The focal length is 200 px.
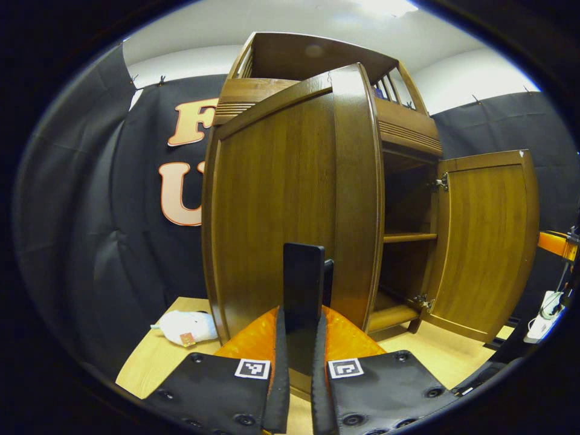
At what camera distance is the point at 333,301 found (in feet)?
0.464

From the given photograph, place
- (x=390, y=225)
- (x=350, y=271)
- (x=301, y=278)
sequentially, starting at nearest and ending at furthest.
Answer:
(x=301, y=278)
(x=350, y=271)
(x=390, y=225)

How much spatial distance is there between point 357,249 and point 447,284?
43.2 centimetres

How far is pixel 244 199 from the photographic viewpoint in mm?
246

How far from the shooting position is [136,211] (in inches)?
27.88

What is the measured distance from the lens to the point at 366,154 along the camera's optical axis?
0.412ft

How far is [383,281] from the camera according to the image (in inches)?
24.72

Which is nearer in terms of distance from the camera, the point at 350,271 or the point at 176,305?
the point at 350,271

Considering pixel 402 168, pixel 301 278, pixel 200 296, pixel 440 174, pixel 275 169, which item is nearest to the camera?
pixel 301 278

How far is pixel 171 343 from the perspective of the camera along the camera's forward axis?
1.185 feet

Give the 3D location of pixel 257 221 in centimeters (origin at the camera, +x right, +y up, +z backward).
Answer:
(-3.9, -0.5, -22.6)

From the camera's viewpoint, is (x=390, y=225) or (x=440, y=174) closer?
(x=440, y=174)

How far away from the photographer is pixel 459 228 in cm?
31.7

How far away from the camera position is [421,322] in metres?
0.447

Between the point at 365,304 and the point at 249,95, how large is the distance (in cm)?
41.2

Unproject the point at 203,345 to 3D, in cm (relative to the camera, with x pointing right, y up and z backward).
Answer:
(-24.8, -40.8, -38.9)

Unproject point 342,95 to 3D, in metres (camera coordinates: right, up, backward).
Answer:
(0.047, 0.125, -0.136)

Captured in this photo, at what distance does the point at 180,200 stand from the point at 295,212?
739 mm

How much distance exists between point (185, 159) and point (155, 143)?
0.230 m

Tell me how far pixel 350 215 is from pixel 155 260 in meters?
0.964

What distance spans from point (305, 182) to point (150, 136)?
3.267 feet

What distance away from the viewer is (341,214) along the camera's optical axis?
0.475 feet

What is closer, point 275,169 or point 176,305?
point 275,169
